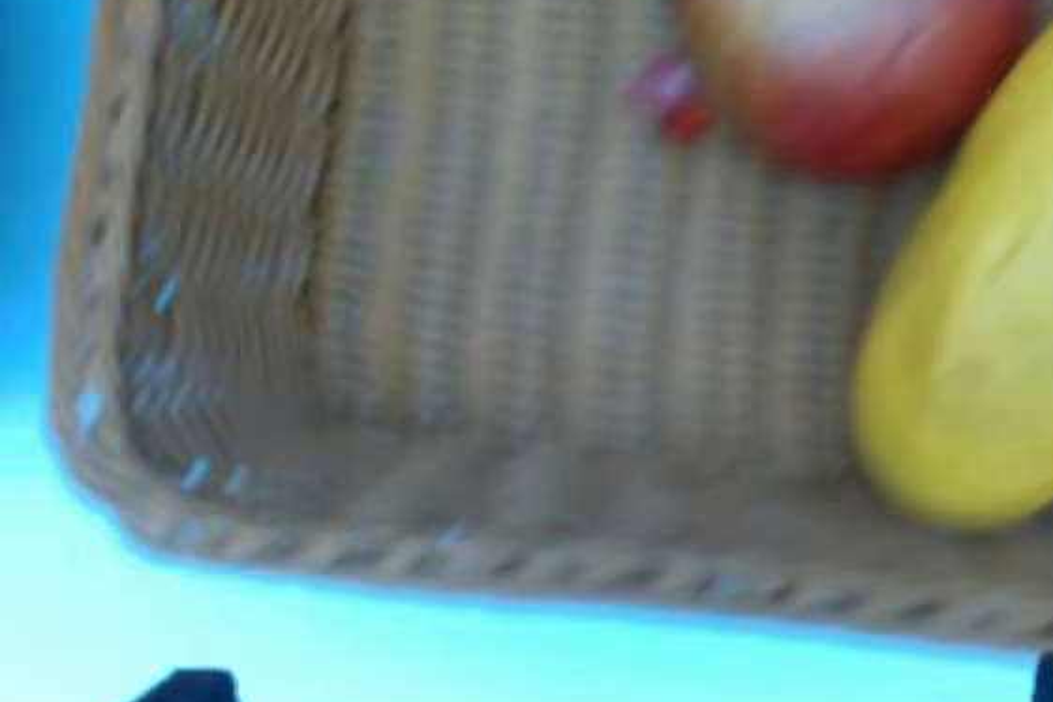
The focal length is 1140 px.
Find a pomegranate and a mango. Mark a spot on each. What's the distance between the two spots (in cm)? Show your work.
Pomegranate: pixel (856, 70), depth ~ 24.3 cm
Mango: pixel (1035, 295), depth ~ 22.2 cm
Gap in the image plane ~ 5.8 cm
Depth gap = 24.3 - 22.2 = 2.1 cm
Distance = sqrt(gap in the image plane**2 + depth gap**2) = sqrt(5.8**2 + 2.1**2) = 6.2 cm
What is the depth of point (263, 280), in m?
0.270
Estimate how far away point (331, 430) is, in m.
0.275
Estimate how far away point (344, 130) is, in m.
0.287
